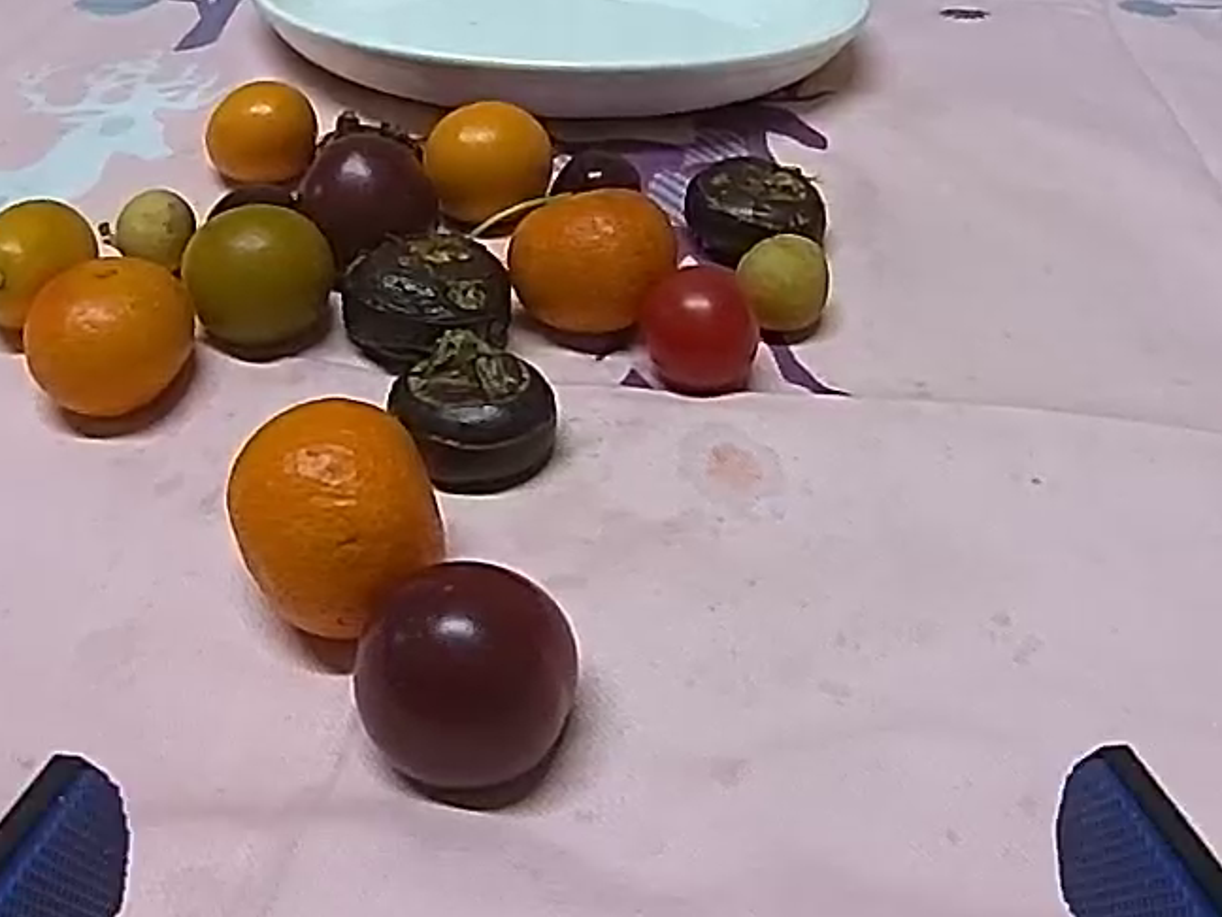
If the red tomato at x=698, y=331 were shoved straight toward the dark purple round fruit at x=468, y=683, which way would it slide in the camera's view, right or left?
left
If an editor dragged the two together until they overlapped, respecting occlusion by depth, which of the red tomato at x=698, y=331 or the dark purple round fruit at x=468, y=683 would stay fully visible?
the dark purple round fruit
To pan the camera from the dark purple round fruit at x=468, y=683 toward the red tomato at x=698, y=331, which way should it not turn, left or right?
left
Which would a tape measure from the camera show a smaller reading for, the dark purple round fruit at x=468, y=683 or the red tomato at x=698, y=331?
the dark purple round fruit
